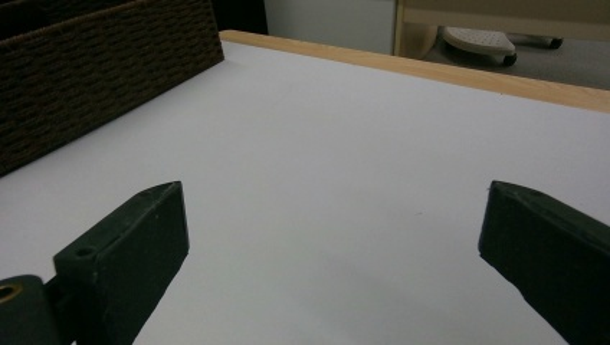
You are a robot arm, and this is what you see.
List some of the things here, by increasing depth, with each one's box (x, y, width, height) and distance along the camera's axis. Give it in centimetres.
- brown wicker basket: [0, 0, 223, 177]; 38.4 cm
- office chair base: [442, 27, 74, 39]; 157.5 cm

